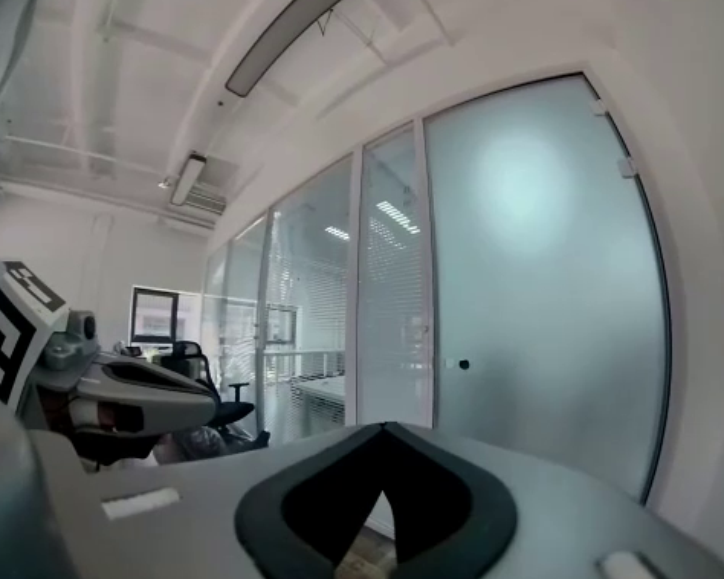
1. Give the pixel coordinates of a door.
546,281
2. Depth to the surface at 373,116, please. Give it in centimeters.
About 132.6 cm
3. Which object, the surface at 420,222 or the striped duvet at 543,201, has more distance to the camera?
Not found
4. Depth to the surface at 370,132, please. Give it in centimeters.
About 131.2 cm
